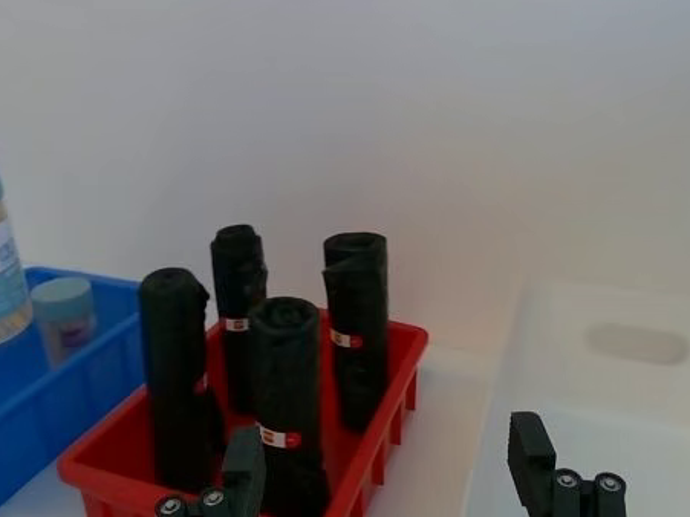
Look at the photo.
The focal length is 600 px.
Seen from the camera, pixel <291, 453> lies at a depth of 352 mm.
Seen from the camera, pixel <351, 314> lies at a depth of 441 mm.
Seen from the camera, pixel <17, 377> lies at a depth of 570 mm.
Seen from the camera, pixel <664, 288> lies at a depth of 511 mm.
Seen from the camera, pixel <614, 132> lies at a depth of 480 mm.
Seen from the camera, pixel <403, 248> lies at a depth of 595 mm.
